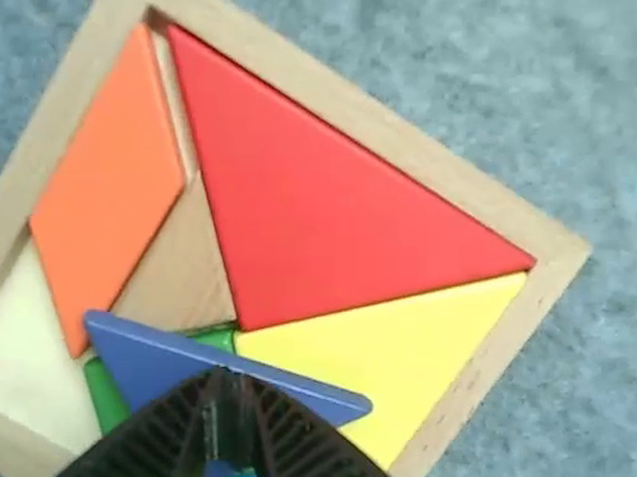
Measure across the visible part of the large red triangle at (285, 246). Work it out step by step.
Actual size ≈ 4.6 cm
Edge pixels: (238, 319), (353, 142)
Apparent size = sqrt((353 - 238)^2 + (319 - 142)^2) = 211 px
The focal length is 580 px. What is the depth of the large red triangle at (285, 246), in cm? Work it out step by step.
Distance from the camera = focal length * actual size / apparent size = 580 * 4.6 / 211 = 12.6 cm
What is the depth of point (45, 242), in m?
0.126
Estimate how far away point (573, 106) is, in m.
0.132
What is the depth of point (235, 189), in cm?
12.5
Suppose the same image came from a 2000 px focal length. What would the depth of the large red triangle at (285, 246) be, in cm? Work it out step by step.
Distance from the camera = focal length * actual size / apparent size = 2000 * 4.6 / 211 = 43.6 cm
